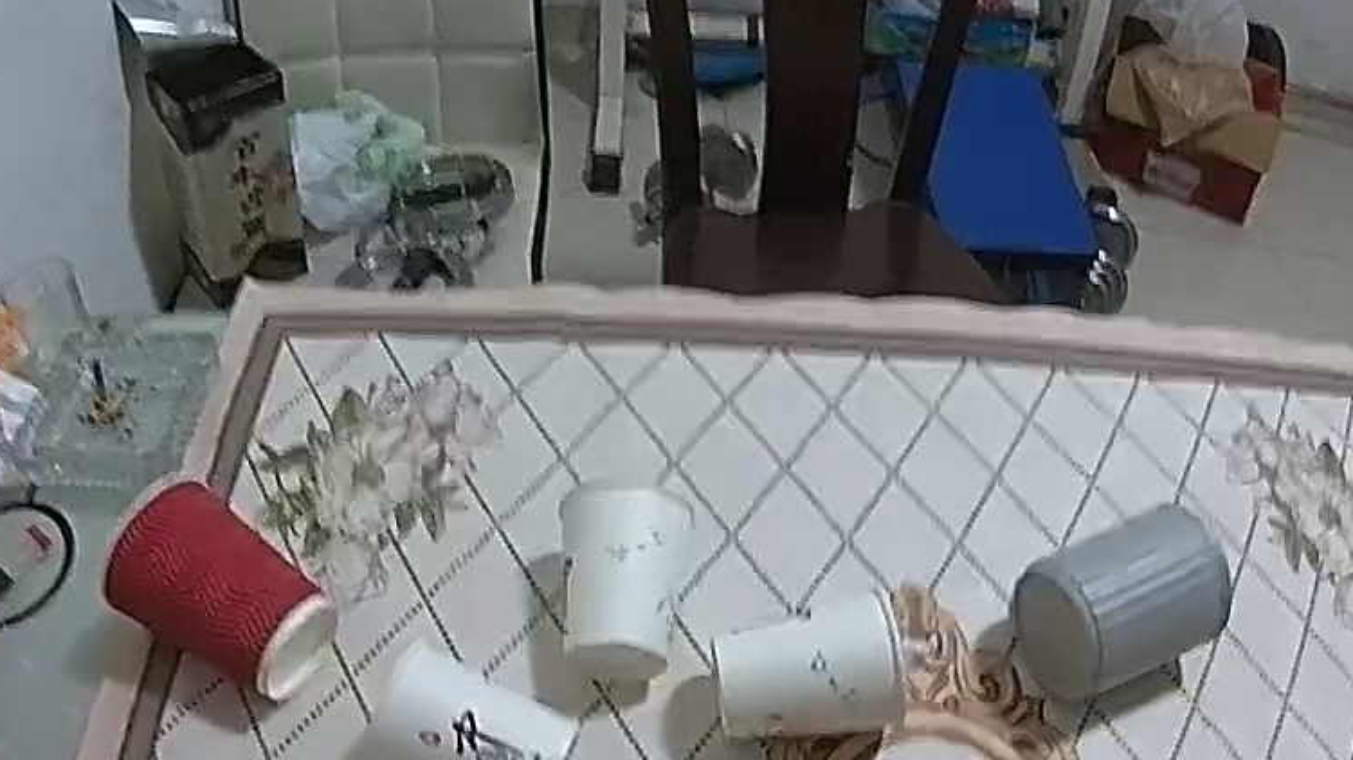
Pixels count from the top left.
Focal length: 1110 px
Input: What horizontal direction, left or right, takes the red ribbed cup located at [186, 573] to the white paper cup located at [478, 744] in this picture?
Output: Right.
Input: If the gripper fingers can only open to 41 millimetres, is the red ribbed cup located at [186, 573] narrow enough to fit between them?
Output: No.
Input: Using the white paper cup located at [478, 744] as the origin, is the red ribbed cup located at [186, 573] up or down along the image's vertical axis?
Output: Up.
